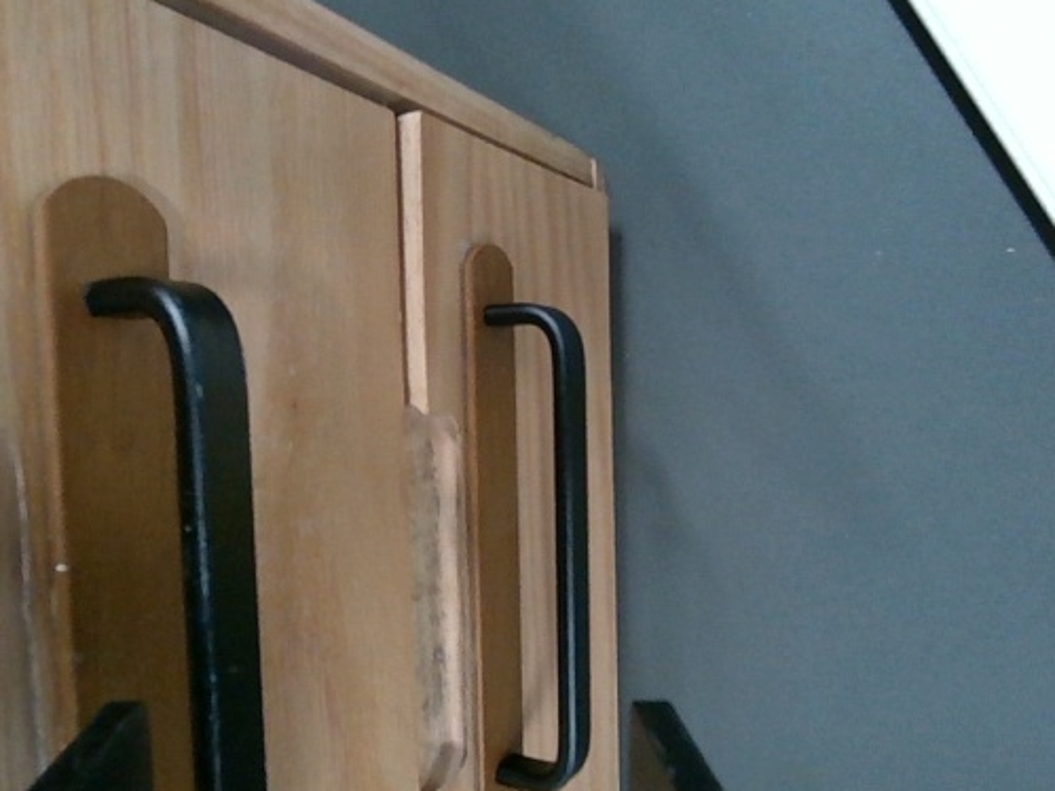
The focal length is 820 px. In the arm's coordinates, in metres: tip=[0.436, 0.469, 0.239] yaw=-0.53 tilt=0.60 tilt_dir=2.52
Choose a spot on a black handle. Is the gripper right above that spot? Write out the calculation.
Black handle: pixel (519, 773)
Going straight down, the gripper lands at: (733, 512)
Gap right in the image ≈ -0.036 m
Gap up in the image ≈ -0.073 m
Image right, in the arm's axes = (cos(yaw), sin(yaw)) = (cos(-0.53), sin(-0.53)) = (0.863, -0.506)
Image up, in the arm's axes = (-sin(yaw), cos(yaw)) = (0.506, 0.863)
Move = gap right · image right + gap up · image up = -0.036 · (0.863, -0.506) + (-0.073) · (0.506, 0.863) = (-0.068, -0.045) m
Target = tip + move = (0.436, 0.469) + (-0.068, -0.045) = (0.368, 0.424) m
Length of the move = √((-0.068)² + (-0.045)²) = 0.082 m
Lined up (within 0.02 m)? 0.082 ≥ 0.02, so no
